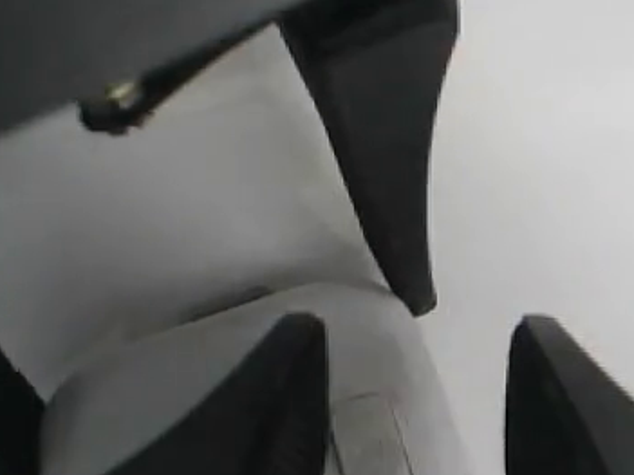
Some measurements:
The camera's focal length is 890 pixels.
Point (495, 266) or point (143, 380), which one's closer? point (143, 380)
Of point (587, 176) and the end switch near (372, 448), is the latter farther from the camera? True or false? False.
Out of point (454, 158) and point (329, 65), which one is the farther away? point (454, 158)
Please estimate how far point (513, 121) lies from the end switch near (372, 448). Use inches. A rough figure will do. 3
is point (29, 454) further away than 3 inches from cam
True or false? True.
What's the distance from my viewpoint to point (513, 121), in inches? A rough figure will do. 8
